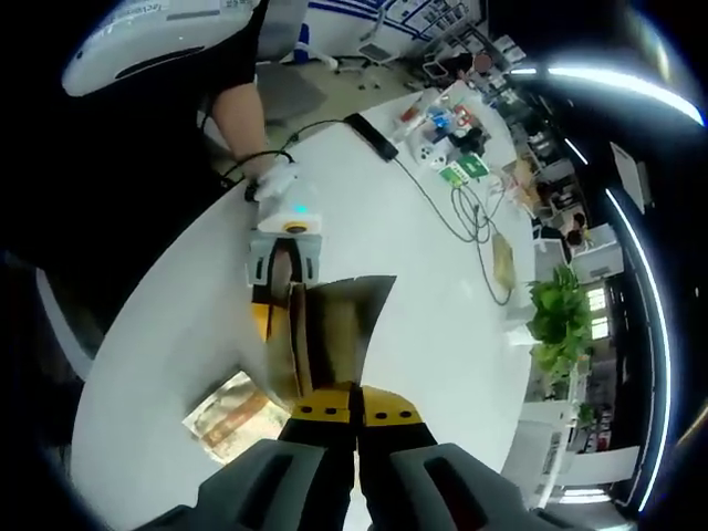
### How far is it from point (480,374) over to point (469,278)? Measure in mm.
Approximately 279 millimetres.

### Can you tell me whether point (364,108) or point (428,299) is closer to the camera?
Point (428,299).

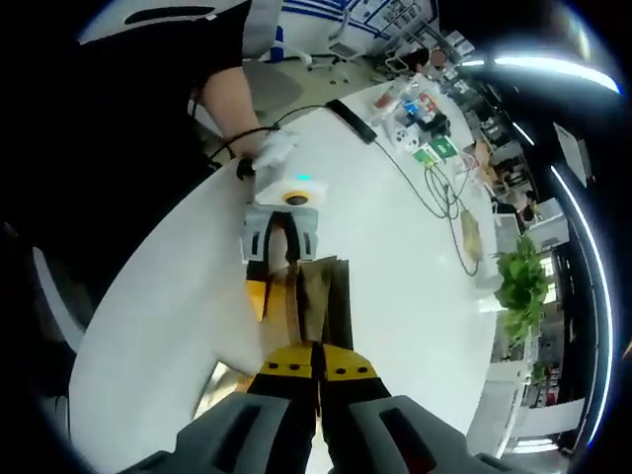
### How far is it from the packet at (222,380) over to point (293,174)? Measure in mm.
Approximately 262 millimetres.

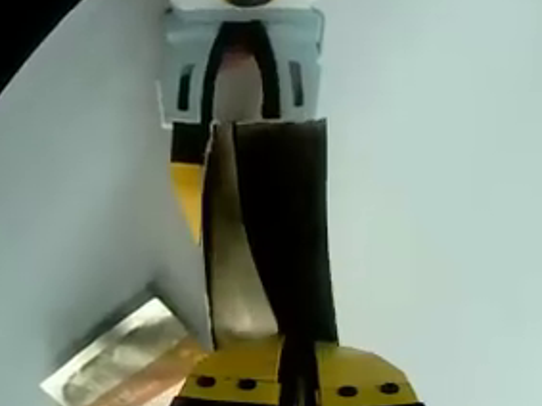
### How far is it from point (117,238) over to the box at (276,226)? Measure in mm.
Approximately 182 millimetres.

